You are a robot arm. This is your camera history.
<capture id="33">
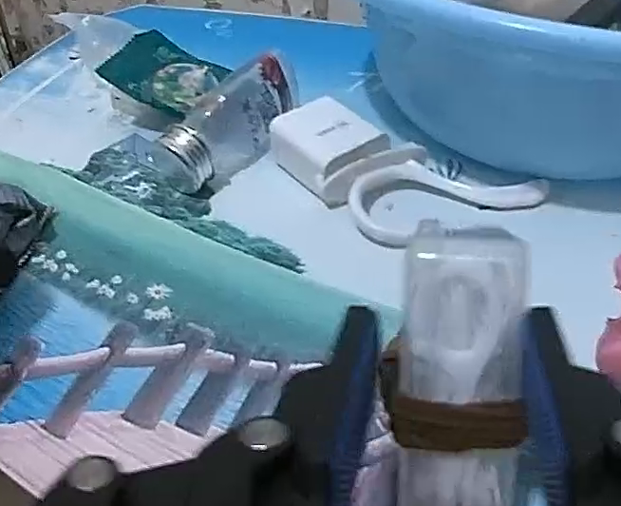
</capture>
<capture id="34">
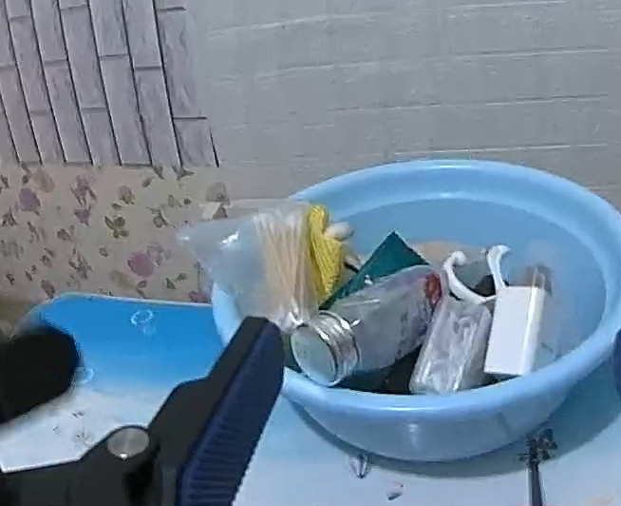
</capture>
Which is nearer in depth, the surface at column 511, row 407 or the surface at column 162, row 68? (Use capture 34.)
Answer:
The surface at column 511, row 407.
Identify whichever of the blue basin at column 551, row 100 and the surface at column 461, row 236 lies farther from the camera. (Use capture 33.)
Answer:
The blue basin at column 551, row 100.
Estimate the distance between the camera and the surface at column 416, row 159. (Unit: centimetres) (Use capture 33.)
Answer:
26.1 centimeters.
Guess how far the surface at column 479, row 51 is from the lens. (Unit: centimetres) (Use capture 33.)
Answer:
20.2 centimeters.
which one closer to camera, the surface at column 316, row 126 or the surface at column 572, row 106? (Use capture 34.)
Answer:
The surface at column 572, row 106.
